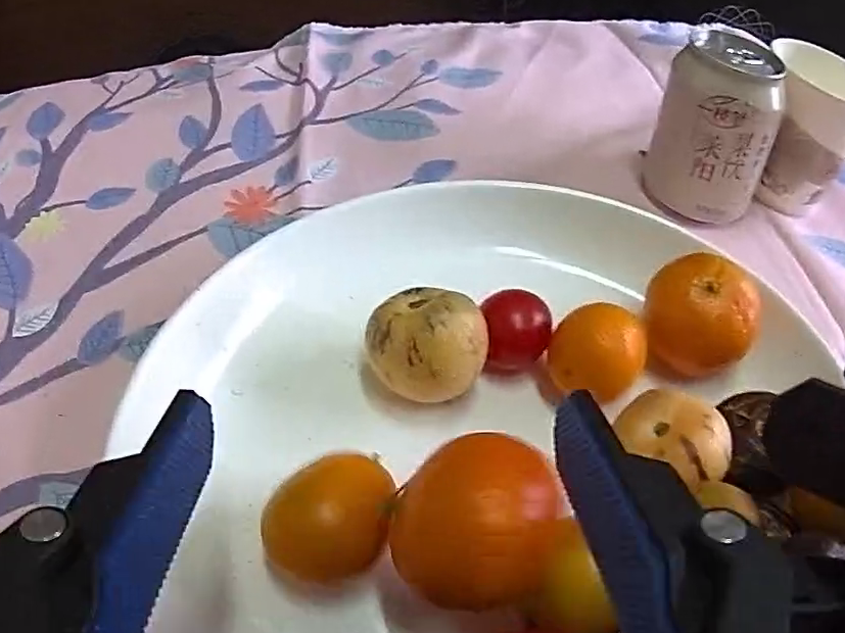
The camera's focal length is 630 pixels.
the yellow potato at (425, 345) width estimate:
1.6 inches.
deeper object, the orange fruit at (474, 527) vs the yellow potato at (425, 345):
The yellow potato.
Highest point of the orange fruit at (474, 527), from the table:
2.3 inches.
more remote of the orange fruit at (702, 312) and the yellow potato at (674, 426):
The orange fruit.
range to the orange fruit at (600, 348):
7.8 inches.
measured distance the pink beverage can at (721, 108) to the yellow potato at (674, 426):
6.6 inches.
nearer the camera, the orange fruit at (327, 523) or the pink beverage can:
The orange fruit.
